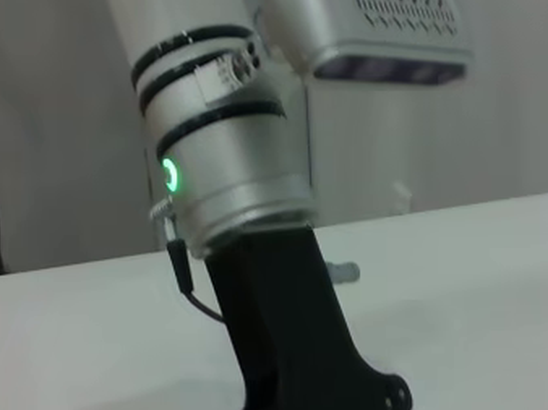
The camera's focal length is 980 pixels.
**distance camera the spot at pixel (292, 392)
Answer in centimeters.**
approximately 36.5 cm

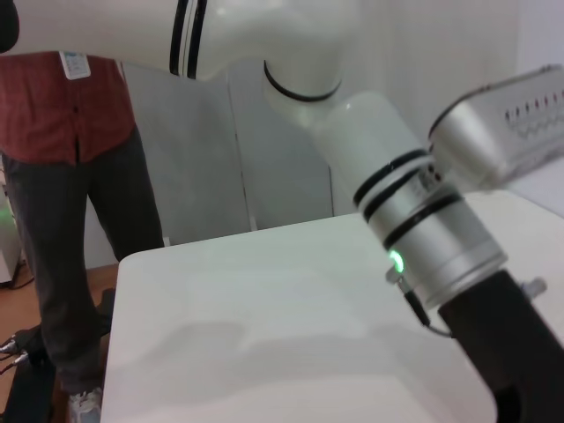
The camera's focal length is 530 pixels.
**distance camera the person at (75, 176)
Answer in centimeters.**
approximately 114.5 cm

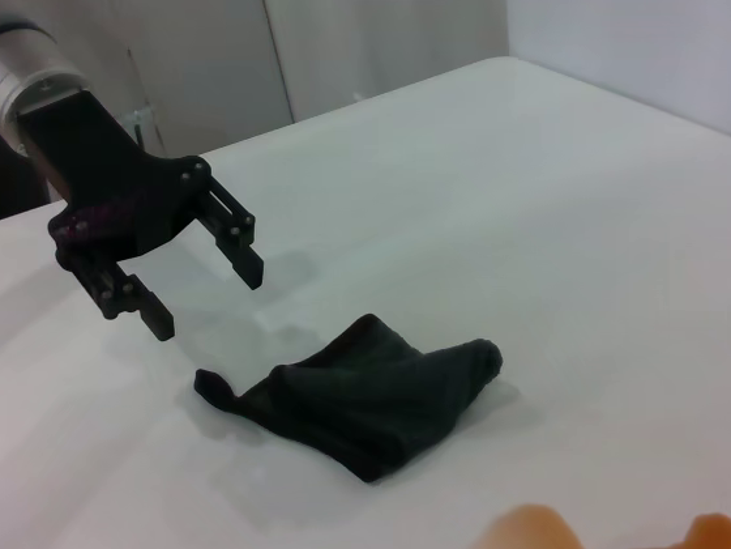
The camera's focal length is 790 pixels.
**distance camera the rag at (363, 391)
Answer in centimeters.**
approximately 41.1 cm

